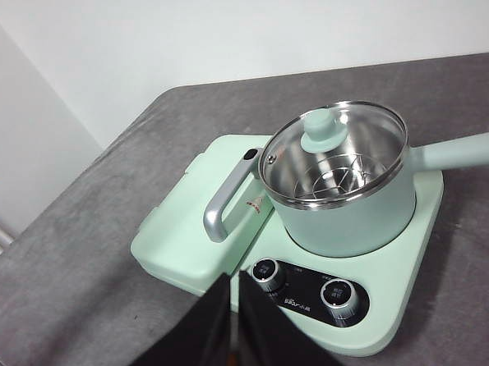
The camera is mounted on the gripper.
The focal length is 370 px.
Along the line the hand is pointing, how far ahead of the fingertips does the knob at (320, 130) lie in cm? No need to be exact. Use a full sentence.
Ignoring sideways offset, the knob at (320, 130) is ahead of the fingertips along the tool axis by 26 cm.

Are the gripper and the knob at (320, 130) aligned to within 4 cm? Reply YES or NO.
NO.

